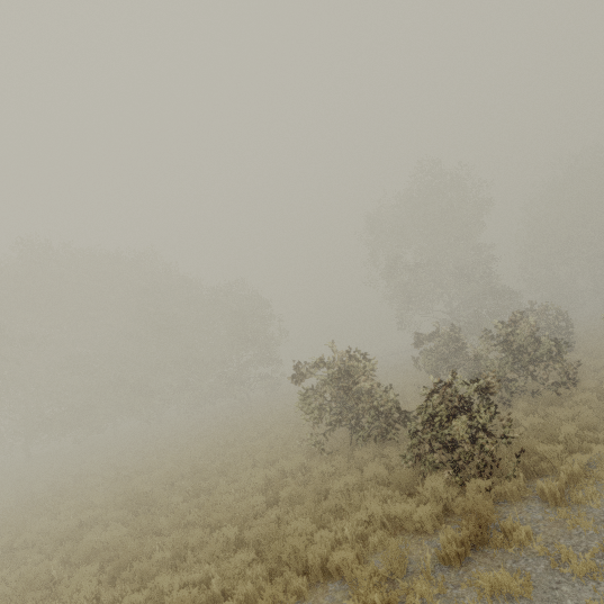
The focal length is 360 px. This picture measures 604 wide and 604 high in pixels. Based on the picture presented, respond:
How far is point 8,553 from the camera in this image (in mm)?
9748

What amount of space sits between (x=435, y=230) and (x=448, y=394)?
27.8m

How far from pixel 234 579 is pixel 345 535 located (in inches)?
87.5

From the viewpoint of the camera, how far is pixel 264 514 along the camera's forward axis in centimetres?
894

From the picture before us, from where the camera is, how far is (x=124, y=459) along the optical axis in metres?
20.1

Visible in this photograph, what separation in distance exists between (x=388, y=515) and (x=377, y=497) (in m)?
0.51

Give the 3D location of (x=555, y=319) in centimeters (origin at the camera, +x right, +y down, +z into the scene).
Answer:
(1428, 110, 2009)

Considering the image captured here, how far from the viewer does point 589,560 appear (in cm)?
464

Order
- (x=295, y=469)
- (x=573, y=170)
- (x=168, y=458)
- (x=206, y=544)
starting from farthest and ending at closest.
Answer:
(x=573, y=170) → (x=168, y=458) → (x=295, y=469) → (x=206, y=544)

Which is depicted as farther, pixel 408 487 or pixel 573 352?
pixel 573 352

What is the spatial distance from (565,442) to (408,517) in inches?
189

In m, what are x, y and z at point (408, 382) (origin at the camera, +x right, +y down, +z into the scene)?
(6.83, 5.26, 22.58)

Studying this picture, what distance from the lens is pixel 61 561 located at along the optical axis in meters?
8.56

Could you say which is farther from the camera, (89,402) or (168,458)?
(89,402)

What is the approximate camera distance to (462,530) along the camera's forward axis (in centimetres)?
537

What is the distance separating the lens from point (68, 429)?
87.6 feet

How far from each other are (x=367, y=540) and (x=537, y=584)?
120 inches

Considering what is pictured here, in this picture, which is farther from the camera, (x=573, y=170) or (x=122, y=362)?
(x=573, y=170)

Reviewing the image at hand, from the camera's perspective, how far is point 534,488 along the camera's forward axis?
22.9 ft

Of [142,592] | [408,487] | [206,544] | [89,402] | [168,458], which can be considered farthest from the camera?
[89,402]

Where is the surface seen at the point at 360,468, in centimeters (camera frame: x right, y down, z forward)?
(174, 496, 1033)
